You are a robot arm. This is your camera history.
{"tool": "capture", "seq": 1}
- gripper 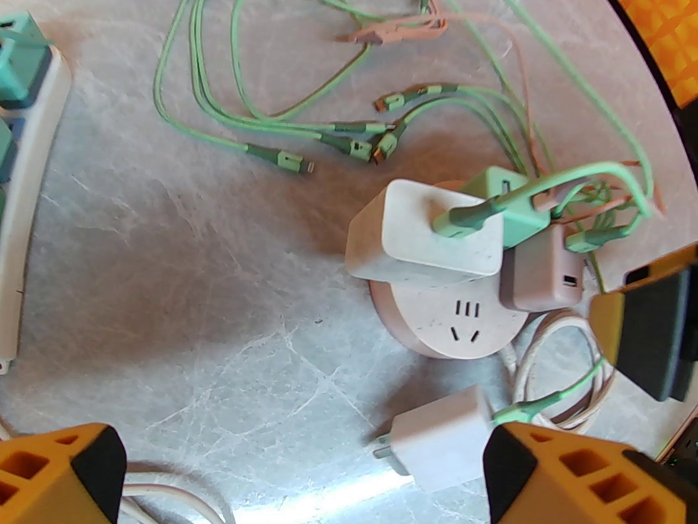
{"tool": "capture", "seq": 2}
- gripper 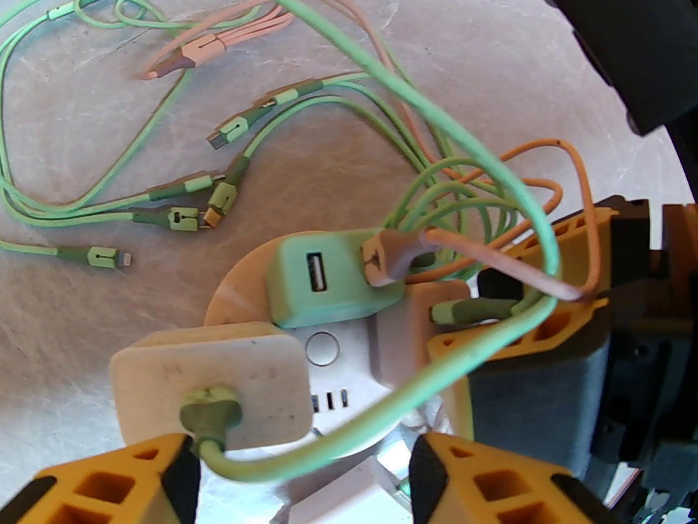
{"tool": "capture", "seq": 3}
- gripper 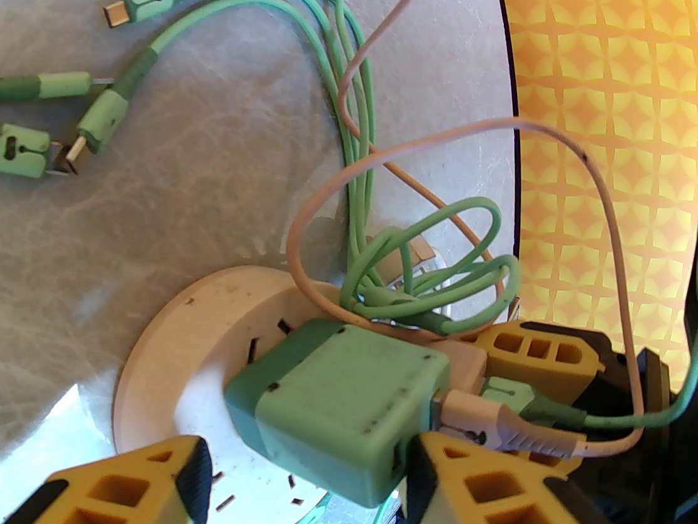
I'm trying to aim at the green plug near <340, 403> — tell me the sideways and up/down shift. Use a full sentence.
The planar move that aligns the end effector with the green plug near <340, 403> is 1.6 cm to the right and 1.0 cm up.
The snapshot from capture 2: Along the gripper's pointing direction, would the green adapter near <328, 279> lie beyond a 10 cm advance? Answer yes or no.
no
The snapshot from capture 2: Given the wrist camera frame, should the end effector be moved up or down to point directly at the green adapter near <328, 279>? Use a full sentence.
In my own camera frame, to point at the green adapter near <328, 279> I have to go up.
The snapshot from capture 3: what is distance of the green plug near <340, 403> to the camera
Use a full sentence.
The distance from the camera to the green plug near <340, 403> is 8.8 cm.
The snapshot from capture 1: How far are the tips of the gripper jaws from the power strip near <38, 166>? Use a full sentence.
The power strip near <38, 166> sits 20.2 cm from the gripper's fingertips.
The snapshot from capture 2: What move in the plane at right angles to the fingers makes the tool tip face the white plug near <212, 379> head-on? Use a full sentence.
To line the gripper up with the white plug near <212, 379>, it should move 1.5 cm to the left and 0.1 cm up.
